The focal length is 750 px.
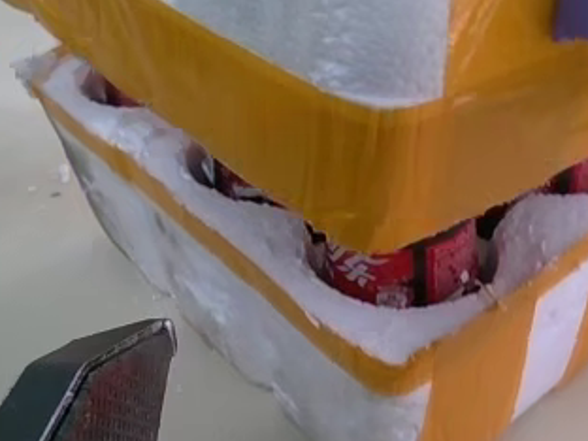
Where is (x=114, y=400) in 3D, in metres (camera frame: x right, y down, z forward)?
(-0.020, 0.020, 0.080)

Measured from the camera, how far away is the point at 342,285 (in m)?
0.23

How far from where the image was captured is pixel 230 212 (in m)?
0.26

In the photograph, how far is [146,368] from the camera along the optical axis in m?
0.09

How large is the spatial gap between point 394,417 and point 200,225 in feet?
0.32

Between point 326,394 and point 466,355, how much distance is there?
0.05 m

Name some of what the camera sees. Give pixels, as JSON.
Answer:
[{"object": "cola bottles", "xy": [394, 264]}]

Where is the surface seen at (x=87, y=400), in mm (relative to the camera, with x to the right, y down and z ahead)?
(-21, 18, 73)

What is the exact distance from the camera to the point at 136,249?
353mm

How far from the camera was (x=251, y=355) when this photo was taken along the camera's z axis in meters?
0.30

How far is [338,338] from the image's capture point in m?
0.22

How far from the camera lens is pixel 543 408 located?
0.30 metres

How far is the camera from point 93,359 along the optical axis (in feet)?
0.27
